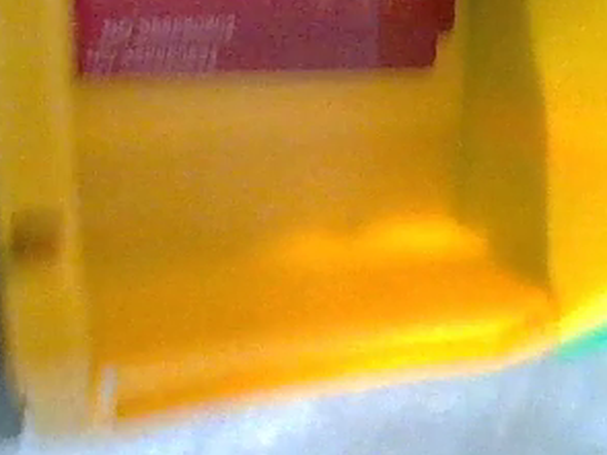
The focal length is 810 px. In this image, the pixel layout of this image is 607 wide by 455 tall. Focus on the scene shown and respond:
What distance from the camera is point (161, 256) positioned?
0.187 metres

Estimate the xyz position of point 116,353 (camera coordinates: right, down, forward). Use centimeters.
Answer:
(-3.4, 2.3, 14.9)

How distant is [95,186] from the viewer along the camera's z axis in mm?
179

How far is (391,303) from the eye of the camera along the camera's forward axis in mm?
173

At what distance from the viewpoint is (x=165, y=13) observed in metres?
0.168

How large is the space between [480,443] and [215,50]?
14.6 cm

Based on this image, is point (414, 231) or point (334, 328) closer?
point (334, 328)

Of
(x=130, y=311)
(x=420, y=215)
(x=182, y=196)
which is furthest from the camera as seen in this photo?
(x=420, y=215)

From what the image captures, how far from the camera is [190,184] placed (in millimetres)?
186

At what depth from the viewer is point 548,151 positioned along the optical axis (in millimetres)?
174

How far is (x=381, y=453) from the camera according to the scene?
23.4 cm

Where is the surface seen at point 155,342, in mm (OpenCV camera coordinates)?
(-28, 22, 153)

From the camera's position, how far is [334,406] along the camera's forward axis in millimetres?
224

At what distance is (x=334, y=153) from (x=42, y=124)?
4.01 inches

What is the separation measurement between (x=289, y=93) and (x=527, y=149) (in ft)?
0.182

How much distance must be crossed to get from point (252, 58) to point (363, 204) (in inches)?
1.87

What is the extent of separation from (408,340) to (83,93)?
8.6 centimetres

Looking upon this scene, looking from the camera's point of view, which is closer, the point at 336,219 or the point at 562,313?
the point at 562,313

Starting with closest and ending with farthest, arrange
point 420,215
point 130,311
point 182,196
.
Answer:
1. point 130,311
2. point 182,196
3. point 420,215

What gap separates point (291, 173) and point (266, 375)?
49 millimetres

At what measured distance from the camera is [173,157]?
182 mm

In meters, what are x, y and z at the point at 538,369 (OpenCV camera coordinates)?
(0.072, 0.043, 0.244)

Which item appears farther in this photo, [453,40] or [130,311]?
[453,40]
